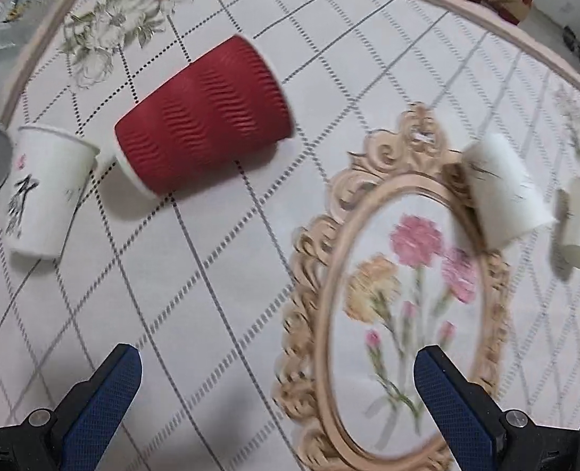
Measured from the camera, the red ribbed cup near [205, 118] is 0.183m away.
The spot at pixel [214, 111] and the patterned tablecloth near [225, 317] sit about 0.142m from each other.
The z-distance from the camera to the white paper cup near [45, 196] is 0.178m.
